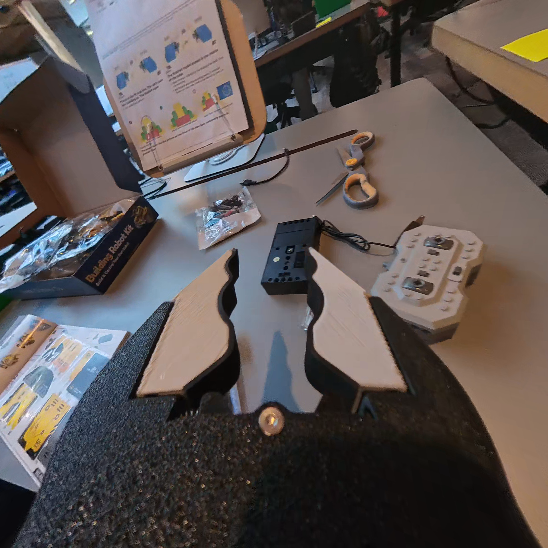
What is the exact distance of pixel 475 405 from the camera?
0.155 m

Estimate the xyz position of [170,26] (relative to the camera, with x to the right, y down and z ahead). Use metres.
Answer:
(-0.200, -0.478, 0.445)

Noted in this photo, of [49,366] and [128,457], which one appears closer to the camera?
[128,457]

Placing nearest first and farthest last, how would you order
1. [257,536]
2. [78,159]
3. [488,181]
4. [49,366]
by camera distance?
1. [257,536]
2. [488,181]
3. [49,366]
4. [78,159]

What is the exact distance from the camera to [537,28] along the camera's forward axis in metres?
0.275

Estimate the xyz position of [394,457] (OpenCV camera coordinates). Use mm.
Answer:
(24, 37, 46)

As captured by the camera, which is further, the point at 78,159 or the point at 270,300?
the point at 78,159

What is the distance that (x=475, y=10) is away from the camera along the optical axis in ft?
1.299

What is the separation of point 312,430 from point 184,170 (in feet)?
2.617

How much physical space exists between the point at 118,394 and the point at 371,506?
0.203 feet

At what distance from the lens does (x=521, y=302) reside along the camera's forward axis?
181mm

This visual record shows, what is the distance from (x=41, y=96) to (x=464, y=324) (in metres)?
0.783

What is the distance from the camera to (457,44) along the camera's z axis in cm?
35.7

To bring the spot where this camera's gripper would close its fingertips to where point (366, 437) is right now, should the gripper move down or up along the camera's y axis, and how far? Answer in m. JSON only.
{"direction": "down", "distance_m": 0.049}

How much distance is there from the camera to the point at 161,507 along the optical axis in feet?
0.131

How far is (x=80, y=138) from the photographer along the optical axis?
50.8cm

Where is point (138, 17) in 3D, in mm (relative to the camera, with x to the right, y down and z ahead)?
(-270, -511, 458)

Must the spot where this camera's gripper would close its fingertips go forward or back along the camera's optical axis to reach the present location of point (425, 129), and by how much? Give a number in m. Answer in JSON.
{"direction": "forward", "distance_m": 0.223}

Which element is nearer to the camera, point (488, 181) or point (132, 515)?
point (132, 515)

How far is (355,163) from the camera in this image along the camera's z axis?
1.191 feet

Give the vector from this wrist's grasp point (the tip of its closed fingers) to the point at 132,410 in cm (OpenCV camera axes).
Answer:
(-3.5, 4.8, -9.6)

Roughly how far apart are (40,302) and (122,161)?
351 millimetres

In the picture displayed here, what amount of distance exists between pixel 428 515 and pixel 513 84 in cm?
40.7

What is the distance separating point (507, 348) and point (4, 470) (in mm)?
511

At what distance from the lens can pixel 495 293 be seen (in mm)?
192

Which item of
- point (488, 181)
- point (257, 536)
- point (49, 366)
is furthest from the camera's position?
point (49, 366)

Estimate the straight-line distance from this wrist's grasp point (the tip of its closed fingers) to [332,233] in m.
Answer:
0.167
